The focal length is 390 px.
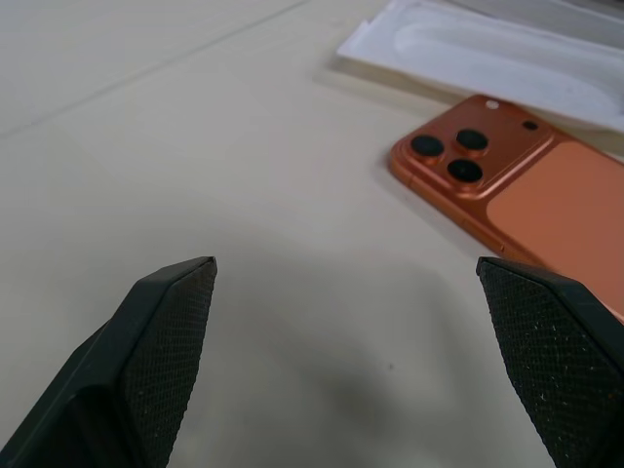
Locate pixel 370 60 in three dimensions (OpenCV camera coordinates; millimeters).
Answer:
(32, -97, 211)

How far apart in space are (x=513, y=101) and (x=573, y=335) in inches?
5.92

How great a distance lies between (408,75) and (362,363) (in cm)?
16.2

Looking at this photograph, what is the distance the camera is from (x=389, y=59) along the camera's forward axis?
0.219 m

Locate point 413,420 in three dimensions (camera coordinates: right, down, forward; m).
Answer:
(0.026, 0.047, 0.097)

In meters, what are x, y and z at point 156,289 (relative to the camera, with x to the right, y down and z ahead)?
(-0.030, 0.010, 0.073)

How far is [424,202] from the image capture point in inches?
6.18

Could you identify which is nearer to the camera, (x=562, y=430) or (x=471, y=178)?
(x=562, y=430)

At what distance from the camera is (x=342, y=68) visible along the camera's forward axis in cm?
21.6

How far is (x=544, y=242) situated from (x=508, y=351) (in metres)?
0.065

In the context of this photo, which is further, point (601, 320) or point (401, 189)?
point (401, 189)

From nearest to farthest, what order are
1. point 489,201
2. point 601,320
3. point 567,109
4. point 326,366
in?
point 601,320 < point 326,366 < point 489,201 < point 567,109

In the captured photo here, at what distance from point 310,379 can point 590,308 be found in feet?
0.222

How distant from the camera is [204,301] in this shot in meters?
0.090

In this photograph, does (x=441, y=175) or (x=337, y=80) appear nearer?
(x=441, y=175)

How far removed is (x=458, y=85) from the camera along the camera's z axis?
201 mm

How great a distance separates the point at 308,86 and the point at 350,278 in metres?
0.122

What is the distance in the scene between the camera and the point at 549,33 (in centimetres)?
23.8

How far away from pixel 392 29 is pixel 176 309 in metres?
0.236

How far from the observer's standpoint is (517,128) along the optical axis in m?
0.168

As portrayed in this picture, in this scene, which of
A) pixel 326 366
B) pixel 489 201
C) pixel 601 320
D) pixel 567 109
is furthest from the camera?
pixel 567 109

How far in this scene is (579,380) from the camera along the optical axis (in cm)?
6.2

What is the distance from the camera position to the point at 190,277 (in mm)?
83
